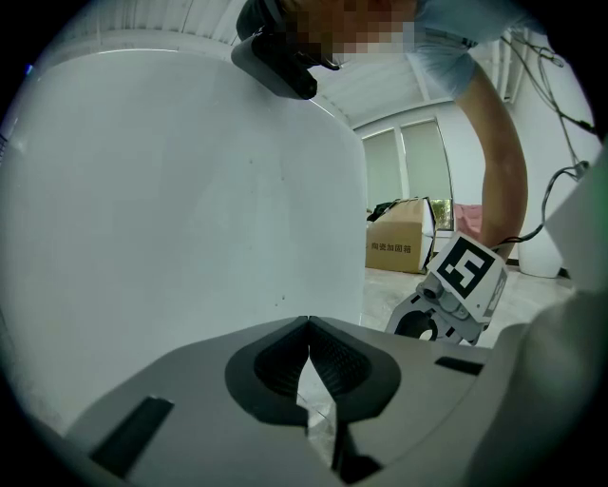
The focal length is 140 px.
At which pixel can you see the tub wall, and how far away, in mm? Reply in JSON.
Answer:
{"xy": [191, 191], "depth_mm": 122}

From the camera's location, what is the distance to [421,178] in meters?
2.08

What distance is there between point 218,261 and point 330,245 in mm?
195

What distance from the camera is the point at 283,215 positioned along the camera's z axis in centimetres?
20.0

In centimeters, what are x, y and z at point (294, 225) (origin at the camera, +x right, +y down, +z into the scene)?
(-2.0, -2.6, 21.4)

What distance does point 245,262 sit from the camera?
0.17 meters

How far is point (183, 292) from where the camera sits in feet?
0.41

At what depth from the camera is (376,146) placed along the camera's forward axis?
2562 mm

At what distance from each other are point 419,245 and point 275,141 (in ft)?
4.22

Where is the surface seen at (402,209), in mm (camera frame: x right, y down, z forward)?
(836, -296, 1110)

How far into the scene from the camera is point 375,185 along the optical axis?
2.72m

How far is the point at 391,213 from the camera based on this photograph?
3.861 feet

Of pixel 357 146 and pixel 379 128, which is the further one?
pixel 379 128

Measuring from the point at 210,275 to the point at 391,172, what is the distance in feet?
10.66

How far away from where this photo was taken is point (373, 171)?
2.71m

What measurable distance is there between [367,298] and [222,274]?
2.536 feet

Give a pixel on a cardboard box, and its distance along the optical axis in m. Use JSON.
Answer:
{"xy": [399, 248], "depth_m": 1.135}

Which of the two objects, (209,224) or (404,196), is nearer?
(209,224)

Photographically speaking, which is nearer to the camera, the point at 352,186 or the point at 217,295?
the point at 217,295
